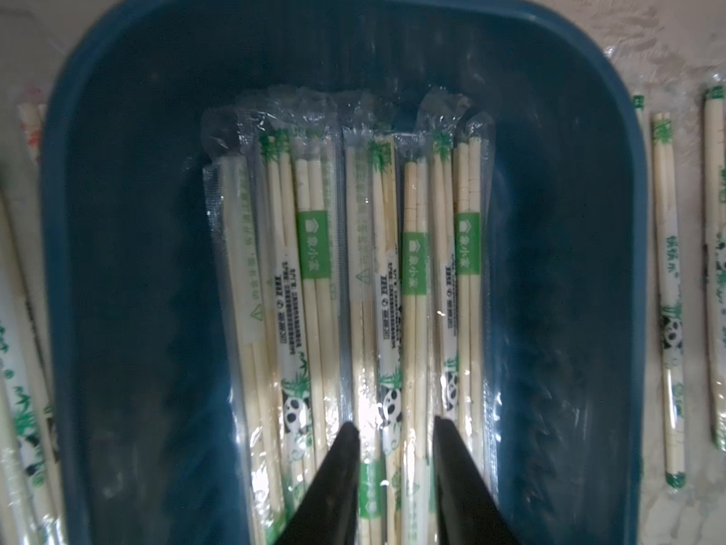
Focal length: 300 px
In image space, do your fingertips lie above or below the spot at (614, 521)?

above

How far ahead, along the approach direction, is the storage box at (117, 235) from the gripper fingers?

about 14 millimetres

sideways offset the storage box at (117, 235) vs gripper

left by 76 millimetres

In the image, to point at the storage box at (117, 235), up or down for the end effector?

up

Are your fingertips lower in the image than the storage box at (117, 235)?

yes

